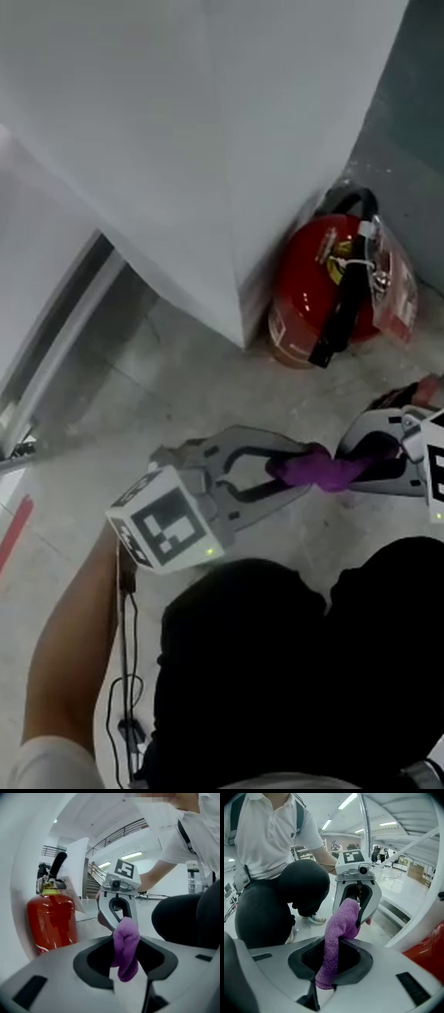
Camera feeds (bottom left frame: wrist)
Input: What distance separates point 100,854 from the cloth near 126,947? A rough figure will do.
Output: ~439 centimetres.
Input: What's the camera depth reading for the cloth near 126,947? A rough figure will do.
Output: ~9 centimetres.
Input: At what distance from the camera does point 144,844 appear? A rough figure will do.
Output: ~234 centimetres.
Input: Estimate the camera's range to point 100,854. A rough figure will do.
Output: ~351 centimetres.
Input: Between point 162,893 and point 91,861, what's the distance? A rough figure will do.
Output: ~434 centimetres.
